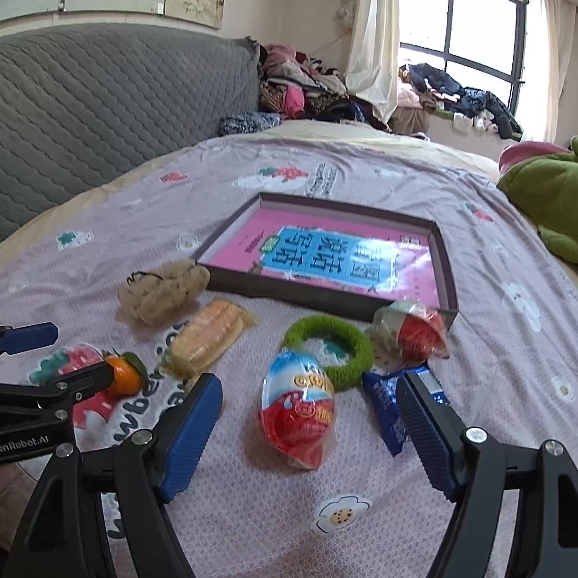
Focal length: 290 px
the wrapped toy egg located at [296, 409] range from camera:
155 mm
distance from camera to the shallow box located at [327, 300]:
294 mm
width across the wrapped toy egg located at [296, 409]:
43 mm
